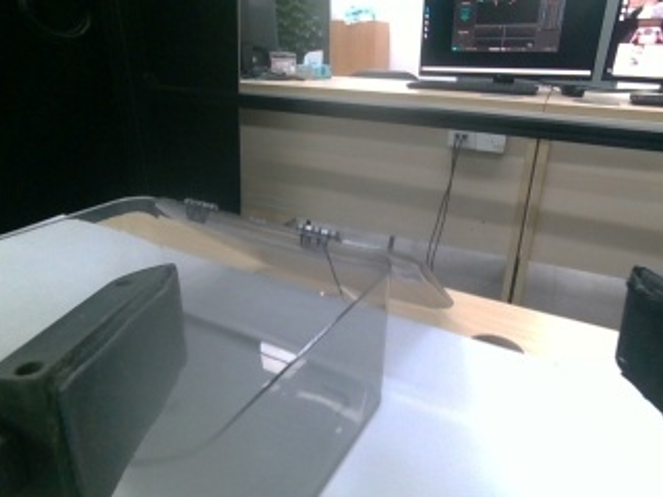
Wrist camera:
depth reading for the spot at 390,456	24.8 centimeters.
depth at the spot at 313,160	164.5 centimeters.
camera range gap the spot at 257,174 over the spot at 322,402	159.1 centimeters.
depth reading for the spot at 108,340	6.8 centimeters.
the spot at 141,127 depth (from camera)	146.6 centimeters.
the spot at 175,444 distance from lens	26.2 centimeters.
